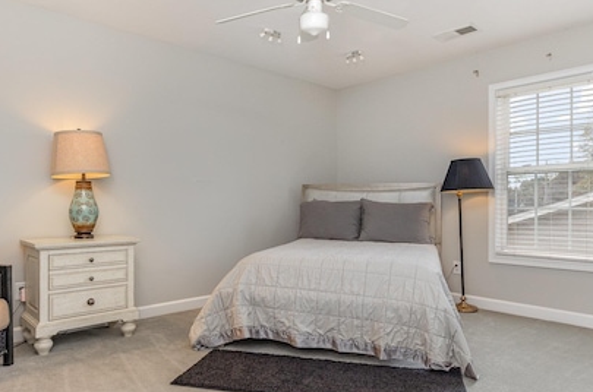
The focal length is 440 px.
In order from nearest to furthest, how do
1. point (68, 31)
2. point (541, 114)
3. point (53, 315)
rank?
point (53, 315) < point (68, 31) < point (541, 114)

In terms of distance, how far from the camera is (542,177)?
414 cm

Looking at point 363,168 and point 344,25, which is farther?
point 363,168

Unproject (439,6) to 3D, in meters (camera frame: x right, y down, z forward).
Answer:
(1.08, -1.43, 3.43)

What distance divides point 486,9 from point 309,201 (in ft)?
7.89

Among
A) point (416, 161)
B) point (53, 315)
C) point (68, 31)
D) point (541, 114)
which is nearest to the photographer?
point (53, 315)

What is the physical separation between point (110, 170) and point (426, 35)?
300 centimetres

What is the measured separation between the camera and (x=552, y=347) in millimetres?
3225

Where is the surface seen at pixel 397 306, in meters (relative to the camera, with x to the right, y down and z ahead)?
(0.64, 0.71, 2.83)

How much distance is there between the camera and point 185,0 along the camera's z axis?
3.25 metres

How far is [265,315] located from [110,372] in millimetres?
1063

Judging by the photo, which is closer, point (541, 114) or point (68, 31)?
point (68, 31)

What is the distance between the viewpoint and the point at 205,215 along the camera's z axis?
4419 mm

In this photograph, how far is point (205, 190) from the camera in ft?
14.5

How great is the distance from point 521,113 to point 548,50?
1.87 feet

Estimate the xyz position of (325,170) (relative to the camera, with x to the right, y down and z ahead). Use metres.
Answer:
(0.37, -0.33, 5.69)

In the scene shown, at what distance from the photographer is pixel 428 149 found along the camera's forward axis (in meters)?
4.89

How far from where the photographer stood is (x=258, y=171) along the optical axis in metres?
4.90

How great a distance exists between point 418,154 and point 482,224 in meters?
1.03

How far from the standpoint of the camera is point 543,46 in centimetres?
406

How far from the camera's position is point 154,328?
360cm

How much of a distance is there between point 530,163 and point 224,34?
120 inches

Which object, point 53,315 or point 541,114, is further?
point 541,114
